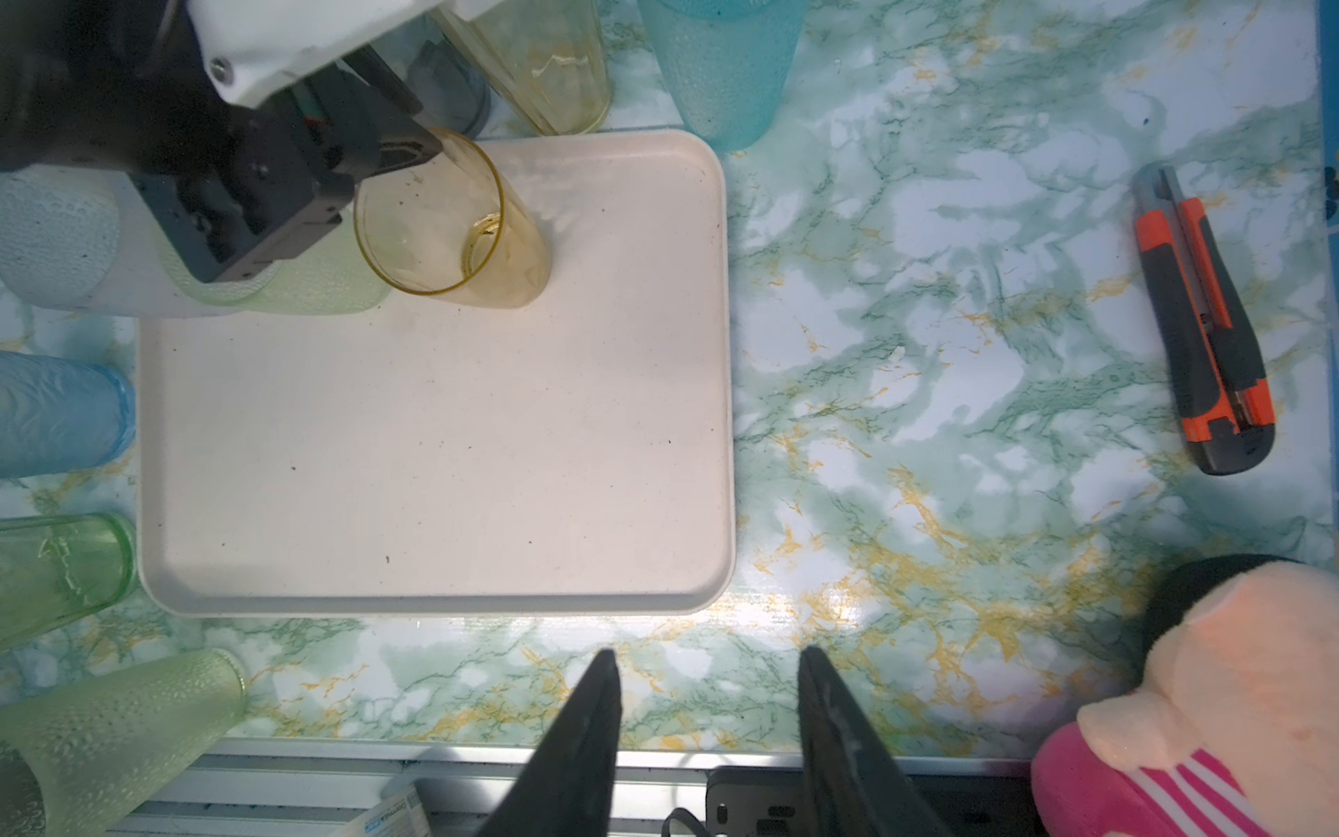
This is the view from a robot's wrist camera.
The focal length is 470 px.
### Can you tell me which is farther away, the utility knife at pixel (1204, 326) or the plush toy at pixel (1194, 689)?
I think the utility knife.

